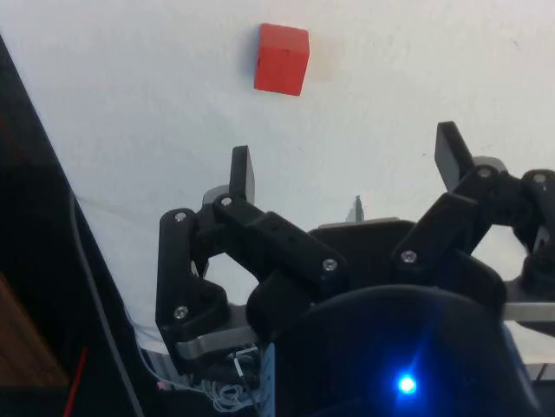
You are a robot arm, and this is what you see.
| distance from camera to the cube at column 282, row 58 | 52 cm |
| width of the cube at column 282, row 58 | 5 cm |
